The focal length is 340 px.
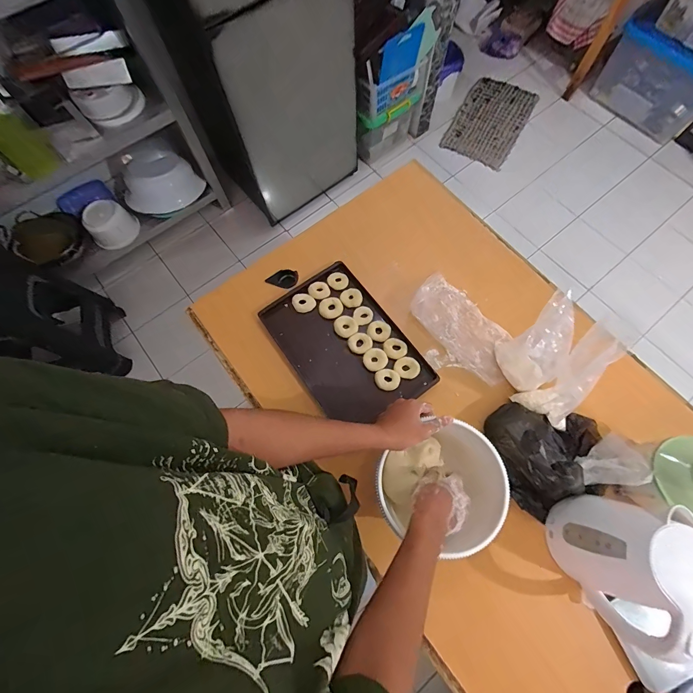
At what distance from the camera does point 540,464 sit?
62.6 cm

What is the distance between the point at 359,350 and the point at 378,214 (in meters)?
0.34

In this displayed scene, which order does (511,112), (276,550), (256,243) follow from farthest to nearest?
(511,112) → (256,243) → (276,550)

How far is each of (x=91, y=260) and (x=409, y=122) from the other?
1.64 meters

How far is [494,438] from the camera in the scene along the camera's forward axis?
2.211 ft

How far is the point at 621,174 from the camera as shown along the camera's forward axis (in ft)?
5.66

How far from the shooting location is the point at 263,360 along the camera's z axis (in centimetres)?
79.4

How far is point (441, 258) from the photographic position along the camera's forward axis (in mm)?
839

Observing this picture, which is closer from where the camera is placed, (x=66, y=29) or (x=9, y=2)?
(x=9, y=2)

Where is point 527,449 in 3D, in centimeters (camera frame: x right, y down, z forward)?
(32.9, 18.7, 62.0)

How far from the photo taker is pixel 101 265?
152.6 cm

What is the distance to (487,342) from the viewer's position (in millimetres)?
769

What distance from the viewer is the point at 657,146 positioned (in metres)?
1.78

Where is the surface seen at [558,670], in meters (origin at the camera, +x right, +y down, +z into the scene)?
(0.366, 0.558, 0.587)

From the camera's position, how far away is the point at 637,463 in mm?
580

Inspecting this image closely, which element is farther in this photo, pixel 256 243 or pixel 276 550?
pixel 256 243

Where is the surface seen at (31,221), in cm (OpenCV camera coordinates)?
(-123.8, -49.1, 133.6)

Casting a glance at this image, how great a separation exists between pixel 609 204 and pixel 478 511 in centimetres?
181.9

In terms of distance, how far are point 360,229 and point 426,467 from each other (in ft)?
1.84

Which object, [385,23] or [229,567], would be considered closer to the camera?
[229,567]

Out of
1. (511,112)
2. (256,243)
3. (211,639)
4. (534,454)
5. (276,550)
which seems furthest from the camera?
(511,112)

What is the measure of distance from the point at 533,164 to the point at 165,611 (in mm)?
2214

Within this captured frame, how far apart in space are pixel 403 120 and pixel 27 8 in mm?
1405
